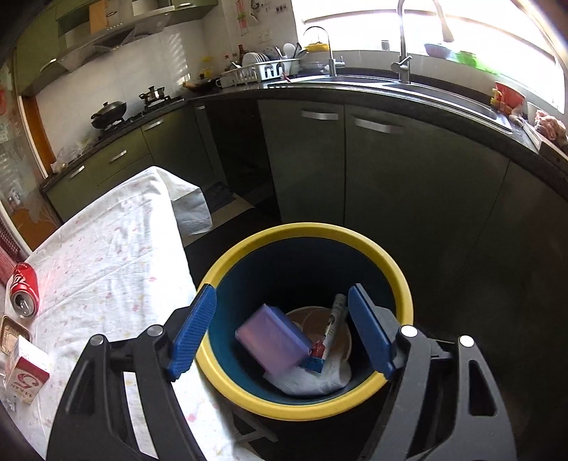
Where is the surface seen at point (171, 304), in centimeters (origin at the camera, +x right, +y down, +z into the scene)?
(-10.8, 7.1, 18.8)

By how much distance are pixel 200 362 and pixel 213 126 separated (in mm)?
1291

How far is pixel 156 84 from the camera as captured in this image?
1.361m

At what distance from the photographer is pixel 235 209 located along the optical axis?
4.877 ft

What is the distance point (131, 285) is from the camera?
19.5 centimetres

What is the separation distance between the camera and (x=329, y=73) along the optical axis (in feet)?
2.713

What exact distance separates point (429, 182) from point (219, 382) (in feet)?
1.679

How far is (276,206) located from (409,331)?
104.1 centimetres

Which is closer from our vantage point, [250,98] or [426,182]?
[426,182]

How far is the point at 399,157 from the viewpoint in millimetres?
425

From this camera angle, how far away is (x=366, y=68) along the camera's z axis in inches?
30.59

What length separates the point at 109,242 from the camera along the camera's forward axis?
0.262m

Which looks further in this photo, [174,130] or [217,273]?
[174,130]

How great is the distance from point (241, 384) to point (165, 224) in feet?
0.758

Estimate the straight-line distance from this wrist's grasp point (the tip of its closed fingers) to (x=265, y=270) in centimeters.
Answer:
17.7

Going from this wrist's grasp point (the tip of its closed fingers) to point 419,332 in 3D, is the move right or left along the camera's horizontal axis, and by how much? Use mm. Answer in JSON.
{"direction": "right", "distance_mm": 54}

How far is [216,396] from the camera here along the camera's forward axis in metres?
0.153

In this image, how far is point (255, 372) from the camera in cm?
25.1

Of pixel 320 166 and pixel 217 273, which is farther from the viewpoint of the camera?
pixel 320 166

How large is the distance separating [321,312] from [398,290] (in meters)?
0.163

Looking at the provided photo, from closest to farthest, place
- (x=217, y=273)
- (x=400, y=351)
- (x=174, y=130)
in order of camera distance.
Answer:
(x=400, y=351)
(x=217, y=273)
(x=174, y=130)

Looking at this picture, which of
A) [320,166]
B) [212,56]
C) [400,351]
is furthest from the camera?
[212,56]

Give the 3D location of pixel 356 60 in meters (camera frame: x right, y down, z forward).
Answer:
(0.378, -0.861, 0.791)

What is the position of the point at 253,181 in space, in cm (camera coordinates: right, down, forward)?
(-15.0, -27.5, 115.2)

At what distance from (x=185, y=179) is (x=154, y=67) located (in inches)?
45.19

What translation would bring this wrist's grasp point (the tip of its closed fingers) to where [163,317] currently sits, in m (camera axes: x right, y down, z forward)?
(-0.109, 0.041, 0.039)

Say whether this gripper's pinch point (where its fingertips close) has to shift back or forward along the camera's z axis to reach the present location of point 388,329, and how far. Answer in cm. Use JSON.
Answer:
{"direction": "back", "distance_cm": 5.5}
